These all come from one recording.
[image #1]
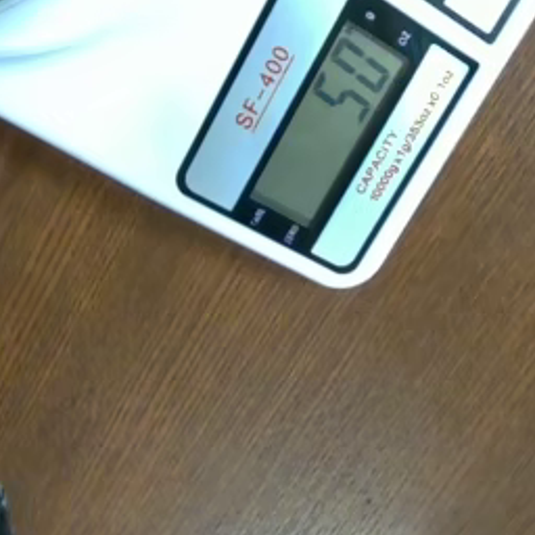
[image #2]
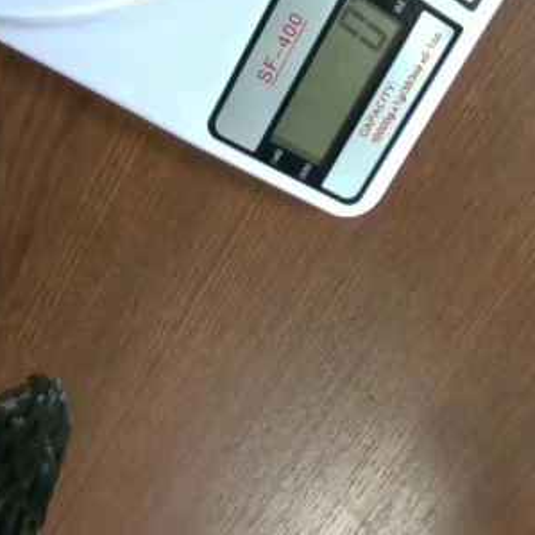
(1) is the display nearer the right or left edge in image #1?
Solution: Right.
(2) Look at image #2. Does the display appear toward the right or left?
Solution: Right.
